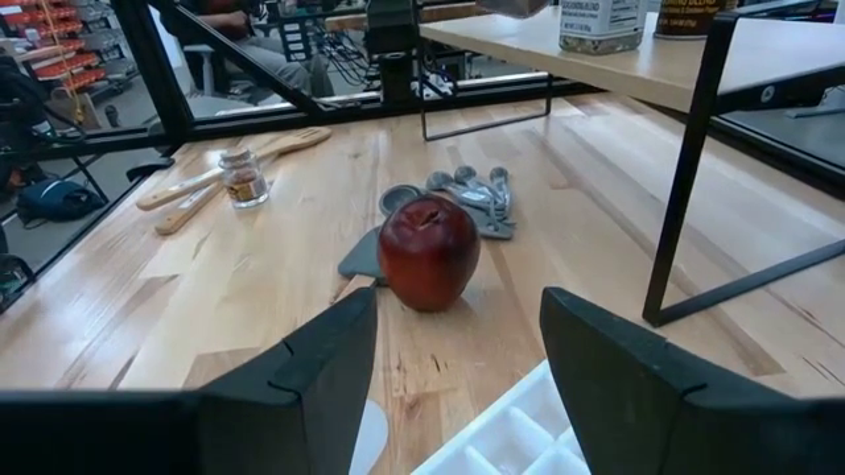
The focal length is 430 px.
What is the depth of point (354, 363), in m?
0.082
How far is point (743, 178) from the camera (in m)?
0.419
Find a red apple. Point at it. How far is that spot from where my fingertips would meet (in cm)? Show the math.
Where the fingertips would meet: at (464, 312), depth ≈ 10.9 cm
Red apple: at (429, 243), depth ≈ 25.9 cm
Forward = object depth - fingertip depth = 25.9 - 10.9 = 15.0 cm
Right of the fingertips ≈ -0.6 cm
Down from the fingertips ≈ -1.6 cm
Straight-line distance = √(forward² + right² + down²) = √(15.0² + (-0.6)² + (-1.6)²) = 15.1 cm
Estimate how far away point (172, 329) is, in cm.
31.3
